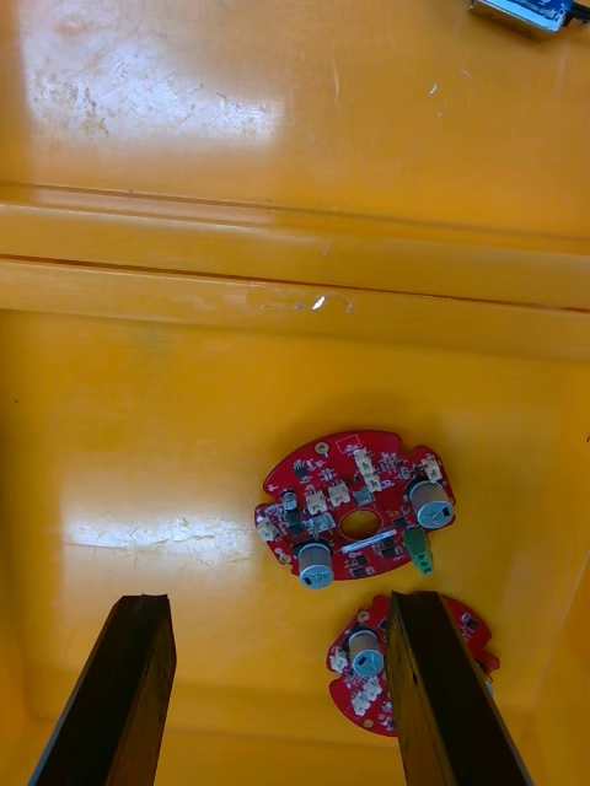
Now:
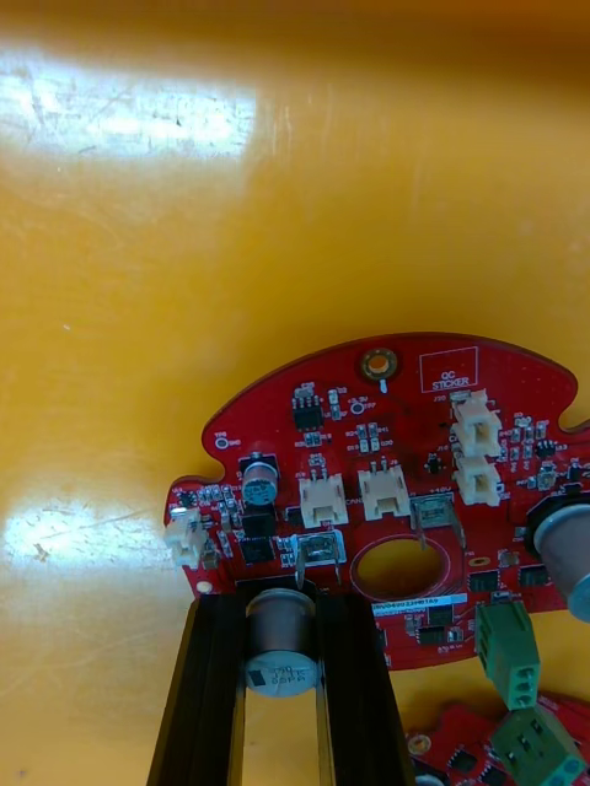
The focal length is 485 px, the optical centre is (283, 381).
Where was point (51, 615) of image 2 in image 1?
[187, 552]
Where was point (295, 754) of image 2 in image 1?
[303, 625]
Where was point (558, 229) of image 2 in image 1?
[405, 386]
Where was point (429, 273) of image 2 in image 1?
[353, 404]
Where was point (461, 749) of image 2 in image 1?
[384, 619]
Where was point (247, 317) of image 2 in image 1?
[278, 422]
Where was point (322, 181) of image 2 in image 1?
[308, 371]
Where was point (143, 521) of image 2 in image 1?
[232, 507]
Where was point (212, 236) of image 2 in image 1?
[263, 391]
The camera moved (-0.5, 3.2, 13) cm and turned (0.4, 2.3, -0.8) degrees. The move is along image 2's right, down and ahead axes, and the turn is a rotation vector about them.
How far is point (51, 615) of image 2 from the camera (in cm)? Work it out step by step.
Same point in image 1: (187, 552)
Lens distortion: small
Corrected for the turn = (187, 552) rotated by (-0.4, -2.3, 0.8) degrees = (164, 556)
Parallax in x = 164 − 51 = 113 px
Pixels from centre = 164 − 283 = -119 px
Depth = (focal length × move right − pixels from centre × move ahead) ÷ parallax = (485 × (-0.5) − (-119) × 13) ÷ 113 = (-242.5 − (-1547)) ÷ 113 = 1304.5 ÷ 113 = 11.5 cm
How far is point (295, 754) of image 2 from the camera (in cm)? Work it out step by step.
Same point in image 1: (303, 625)
Lens distortion: too large to triangulate
Estimated depth ≈ 13.1 cm
